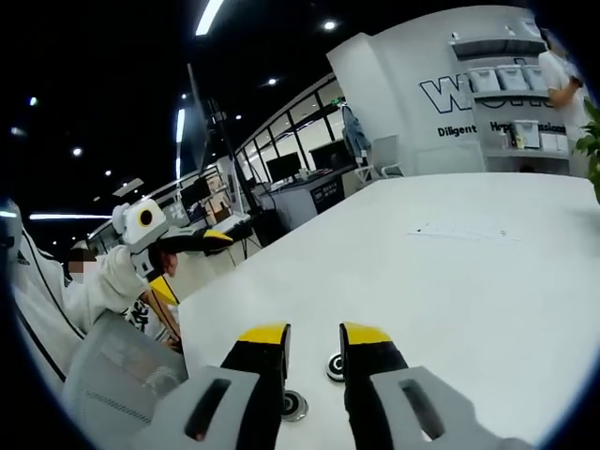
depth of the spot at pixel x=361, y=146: 224.3cm
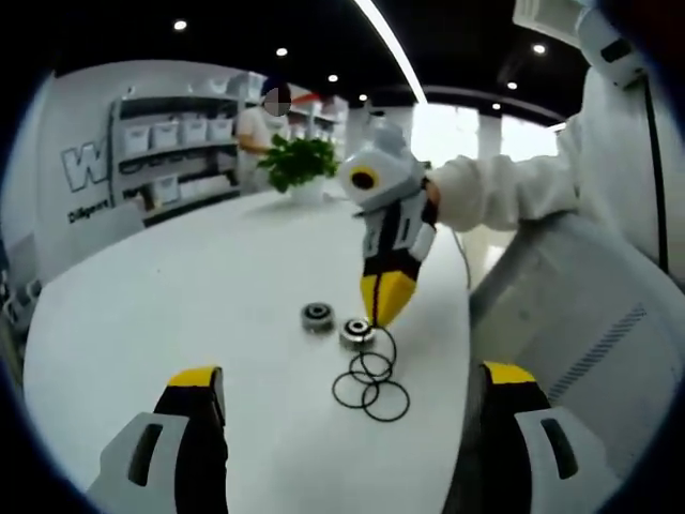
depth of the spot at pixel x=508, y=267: 28.3cm
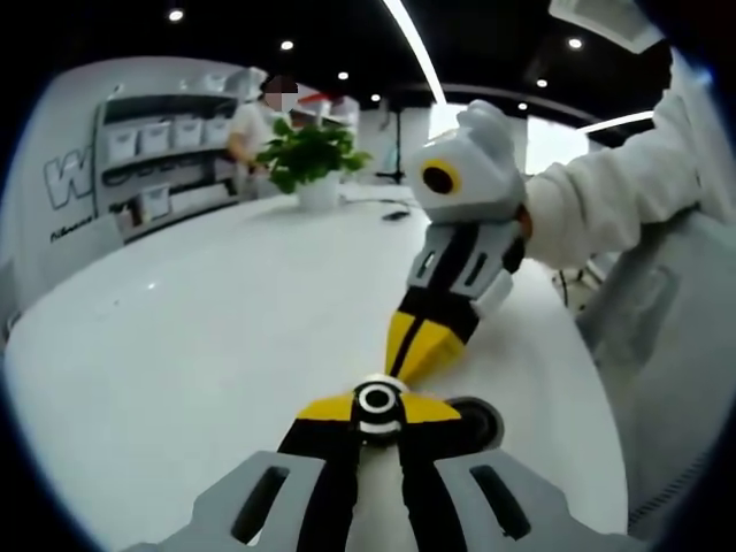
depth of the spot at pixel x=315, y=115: 279.8cm
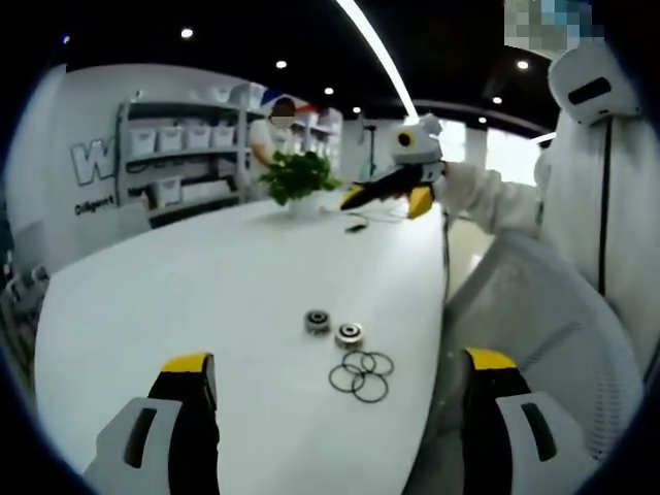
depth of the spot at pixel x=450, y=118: 401.2cm
